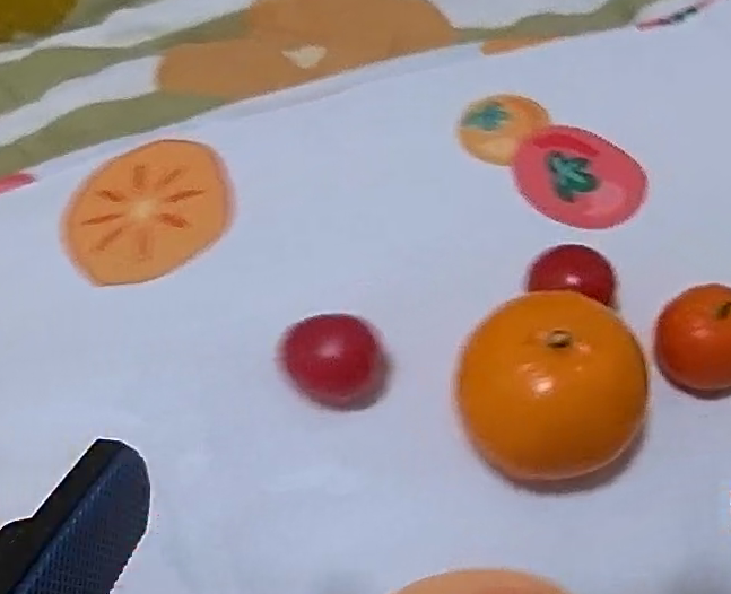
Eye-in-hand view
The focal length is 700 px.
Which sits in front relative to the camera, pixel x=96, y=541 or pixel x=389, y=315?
Pixel x=96, y=541.
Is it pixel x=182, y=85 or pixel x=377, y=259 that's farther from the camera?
Pixel x=182, y=85.
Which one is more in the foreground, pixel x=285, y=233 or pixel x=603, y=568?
Pixel x=603, y=568.
